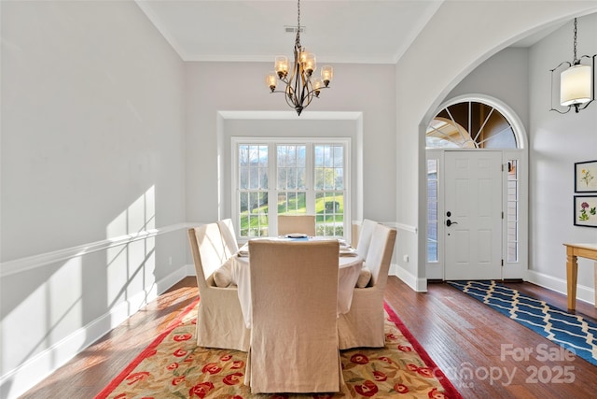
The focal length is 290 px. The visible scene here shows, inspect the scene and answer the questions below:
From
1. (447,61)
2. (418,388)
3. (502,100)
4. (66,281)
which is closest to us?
(418,388)

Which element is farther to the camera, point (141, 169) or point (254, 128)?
point (254, 128)

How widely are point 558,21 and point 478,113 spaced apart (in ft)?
8.66

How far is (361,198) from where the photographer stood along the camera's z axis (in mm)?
4758

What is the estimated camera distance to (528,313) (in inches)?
122

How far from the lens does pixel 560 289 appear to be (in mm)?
3768

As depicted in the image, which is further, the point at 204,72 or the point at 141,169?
the point at 204,72

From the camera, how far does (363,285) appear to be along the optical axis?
7.97 ft

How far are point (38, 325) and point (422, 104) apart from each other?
447 cm

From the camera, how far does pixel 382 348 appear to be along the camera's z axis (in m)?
2.38

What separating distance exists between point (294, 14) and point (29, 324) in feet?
12.8

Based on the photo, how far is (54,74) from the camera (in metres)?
2.13

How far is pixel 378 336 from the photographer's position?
2.37m

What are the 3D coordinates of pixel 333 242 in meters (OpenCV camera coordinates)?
(0.20, 0.24, 1.60)

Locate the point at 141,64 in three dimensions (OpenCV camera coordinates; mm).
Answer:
(-1833, -1566, 3326)

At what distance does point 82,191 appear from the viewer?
238 centimetres

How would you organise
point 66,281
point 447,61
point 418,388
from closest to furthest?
1. point 418,388
2. point 66,281
3. point 447,61

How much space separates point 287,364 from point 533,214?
14.5 ft

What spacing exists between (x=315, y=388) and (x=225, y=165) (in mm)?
3987

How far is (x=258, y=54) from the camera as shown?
4465mm

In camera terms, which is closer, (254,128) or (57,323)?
(57,323)

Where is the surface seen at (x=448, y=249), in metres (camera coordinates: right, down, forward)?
(2.28, 0.77, 4.34)

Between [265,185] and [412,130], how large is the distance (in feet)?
8.61
